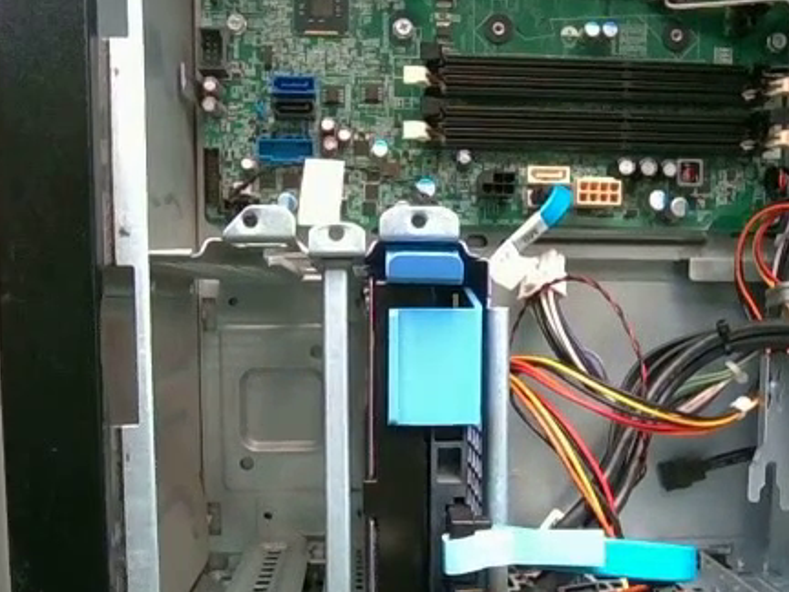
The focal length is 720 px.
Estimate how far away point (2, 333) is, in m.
0.137
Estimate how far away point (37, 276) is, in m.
0.136
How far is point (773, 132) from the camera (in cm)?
29.2
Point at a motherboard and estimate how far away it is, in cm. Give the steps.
Pixel: (479, 59)
Edge pixels: (198, 73), (773, 73)
Apparent size = 773 - 198 = 575 px
Actual size ~ 23.1 cm
Depth = focal length * actual size / apparent size = 720 * 23.1 / 575 = 28.9 cm
